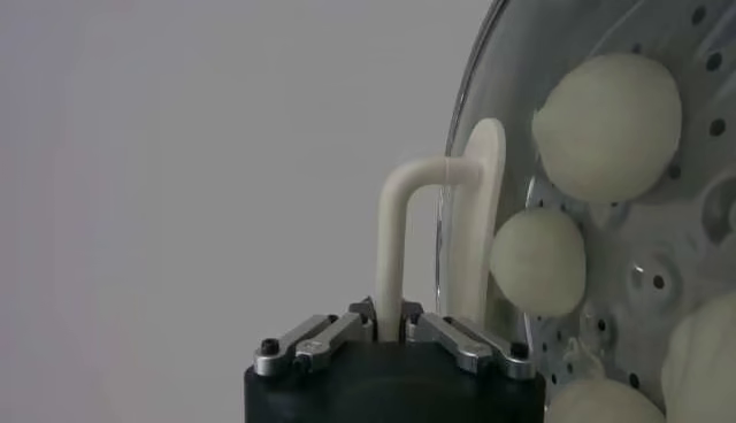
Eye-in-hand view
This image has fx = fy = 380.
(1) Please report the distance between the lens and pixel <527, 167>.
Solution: 0.271 meters.
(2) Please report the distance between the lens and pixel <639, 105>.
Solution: 0.172 meters.
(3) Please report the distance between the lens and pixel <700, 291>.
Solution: 0.157 meters.
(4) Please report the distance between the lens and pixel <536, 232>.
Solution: 0.230 meters.
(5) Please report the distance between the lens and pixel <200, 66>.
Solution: 0.441 meters.
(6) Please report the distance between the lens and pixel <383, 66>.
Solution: 0.453 meters.
